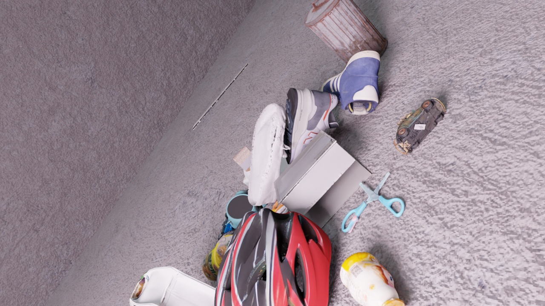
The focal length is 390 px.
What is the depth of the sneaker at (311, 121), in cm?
93.8
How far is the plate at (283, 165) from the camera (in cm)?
106.1
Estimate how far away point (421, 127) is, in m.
0.680
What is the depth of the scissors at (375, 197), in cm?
68.5
